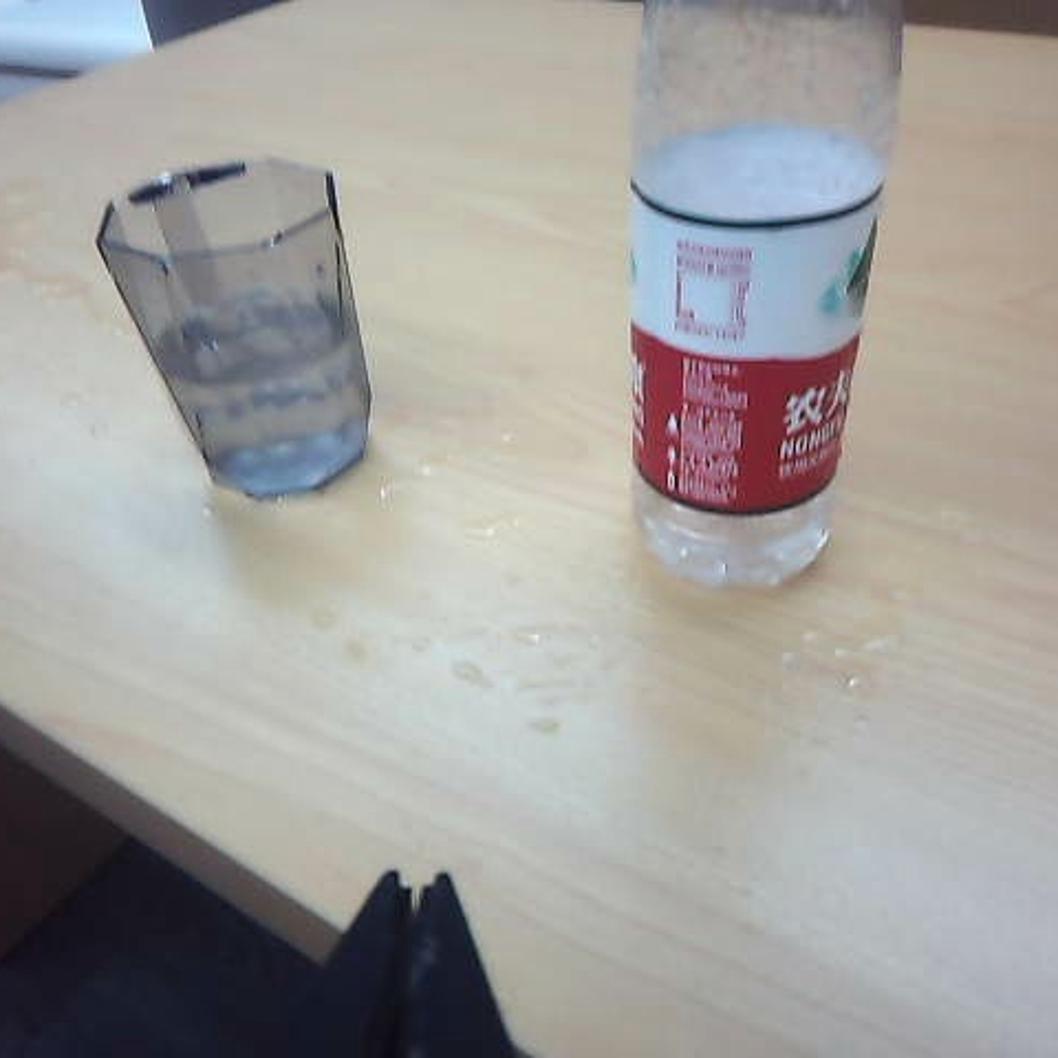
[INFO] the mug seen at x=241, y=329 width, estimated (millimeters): 73
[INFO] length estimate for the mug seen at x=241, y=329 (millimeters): 121
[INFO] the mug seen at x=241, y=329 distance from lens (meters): 0.329
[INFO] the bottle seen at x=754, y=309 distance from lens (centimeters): 24.4
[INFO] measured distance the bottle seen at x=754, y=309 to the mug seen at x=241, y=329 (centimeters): 17.1
